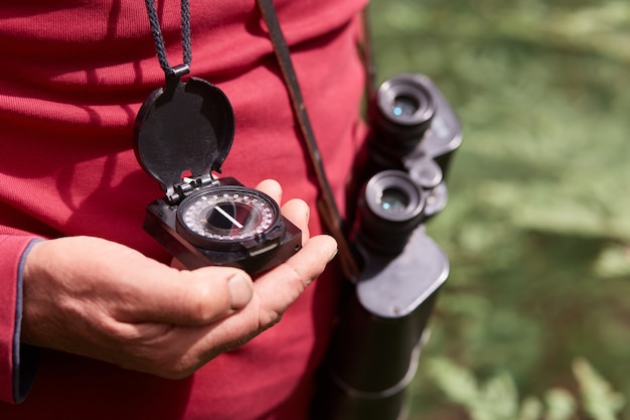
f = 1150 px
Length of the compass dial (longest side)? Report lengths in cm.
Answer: 5.1 centimetres
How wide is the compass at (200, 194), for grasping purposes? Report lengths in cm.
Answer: 4.8 centimetres
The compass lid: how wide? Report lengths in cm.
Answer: 5.7 centimetres
